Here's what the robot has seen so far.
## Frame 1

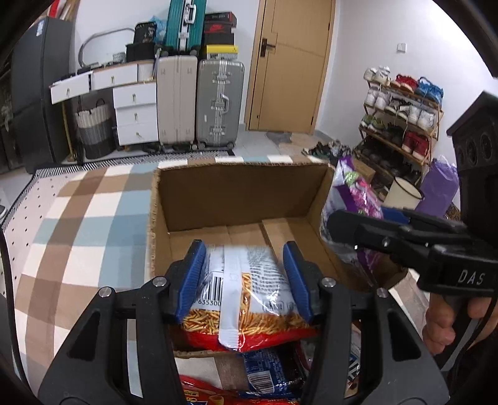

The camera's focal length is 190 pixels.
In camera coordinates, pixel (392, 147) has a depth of 1.36 m.
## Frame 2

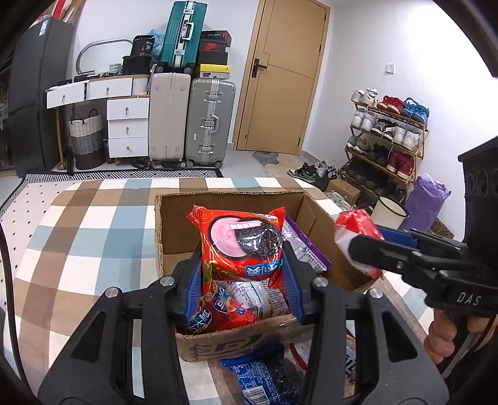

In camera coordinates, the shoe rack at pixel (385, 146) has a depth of 1.54 m.
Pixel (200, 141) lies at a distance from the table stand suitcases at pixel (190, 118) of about 0.25 m.
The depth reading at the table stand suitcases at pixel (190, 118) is 1.65 m.
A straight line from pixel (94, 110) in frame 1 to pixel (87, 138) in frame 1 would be 0.32 m long.
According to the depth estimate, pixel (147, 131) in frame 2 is 1.59 m from the camera.
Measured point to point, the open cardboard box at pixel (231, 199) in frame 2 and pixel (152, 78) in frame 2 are 1.68 m apart.
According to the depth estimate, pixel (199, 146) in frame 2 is 1.83 m from the camera.
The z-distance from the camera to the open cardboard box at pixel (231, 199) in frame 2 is 0.26 m.
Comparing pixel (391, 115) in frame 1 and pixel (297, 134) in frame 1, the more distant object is pixel (297, 134) in frame 1.
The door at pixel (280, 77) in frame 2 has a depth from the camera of 2.43 m.
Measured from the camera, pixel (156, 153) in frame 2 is 1.74 m away.
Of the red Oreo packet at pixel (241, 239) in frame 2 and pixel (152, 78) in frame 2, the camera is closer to the red Oreo packet at pixel (241, 239) in frame 2.
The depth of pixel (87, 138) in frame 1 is 1.43 m.
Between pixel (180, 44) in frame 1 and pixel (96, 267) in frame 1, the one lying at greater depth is pixel (180, 44) in frame 1.
